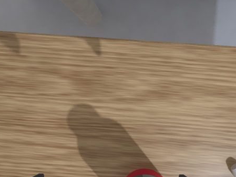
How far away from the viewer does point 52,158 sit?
roughly 259 millimeters

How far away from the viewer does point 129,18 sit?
roughly 1116 millimeters

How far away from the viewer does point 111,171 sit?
roughly 255 millimeters

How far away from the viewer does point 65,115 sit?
roughly 255 millimeters

